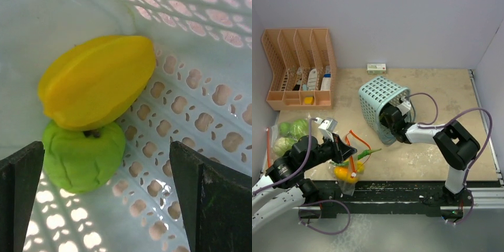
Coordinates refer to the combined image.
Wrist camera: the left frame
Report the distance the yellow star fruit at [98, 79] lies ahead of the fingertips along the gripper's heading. 1.4 inches
